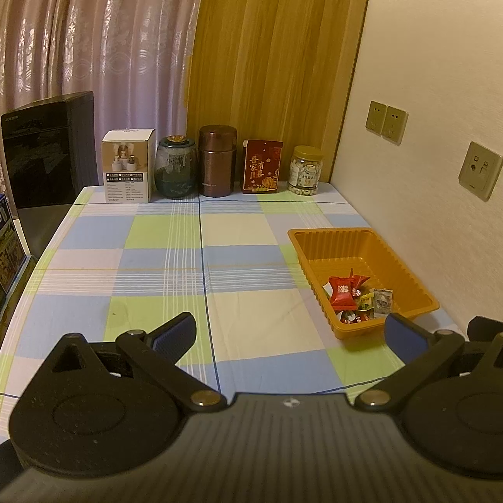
[request] To shift a digital zoom from framing the red packet near (342,292) to framing the brown canister, which horizontal direction must the view pan in the image, right or left?
[reply] left
[request] Sorting by position in the frame with the lowest in the image listed first, which of the red packet near (342,292) or the nut jar comes first?
[reply] the red packet
[request] In a top-bottom mirrored copy of this photo, which side shows the white sachet near (382,301), right or left?
[reply] right
[request] Of the brown canister or the white sachet near (382,301), which one would someone be wrong to call the one on the left in this photo?
[reply] the white sachet
[request] Rejecting the object shown lower in the frame, which of the white sachet near (382,301) or the brown canister would be chosen?
[reply] the brown canister
[request] If you covered the left half of this photo with your hand, would most of the white box near (127,170) still be visible?
[reply] no
